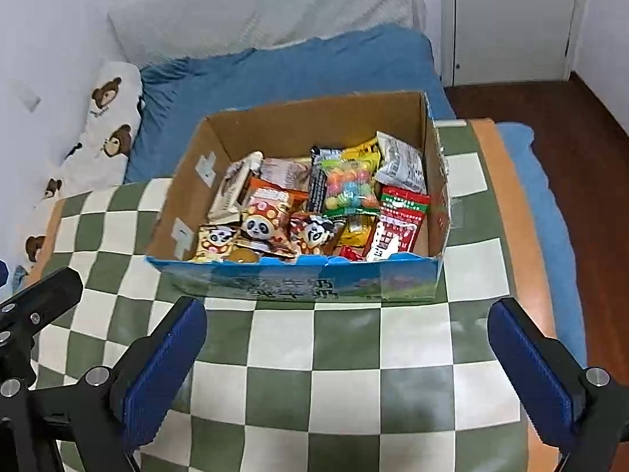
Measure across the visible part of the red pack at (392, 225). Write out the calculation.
True span ~ 5.9 cm
Edge pixels: (377, 221), (419, 232)
Span in pixels = sqrt((419 - 377)**2 + (232 - 221)**2) = 43 px
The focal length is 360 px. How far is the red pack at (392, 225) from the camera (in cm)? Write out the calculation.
Distance = focal length * true span / span in pixels = 360 * 5.9 / 43 = 49.4 cm
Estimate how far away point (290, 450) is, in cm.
35.1
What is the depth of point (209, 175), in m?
0.583
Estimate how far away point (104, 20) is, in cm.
158.5
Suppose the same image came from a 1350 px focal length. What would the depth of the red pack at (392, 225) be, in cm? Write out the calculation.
Distance = focal length * true span / span in pixels = 1350 * 5.9 / 43 = 185.2 cm
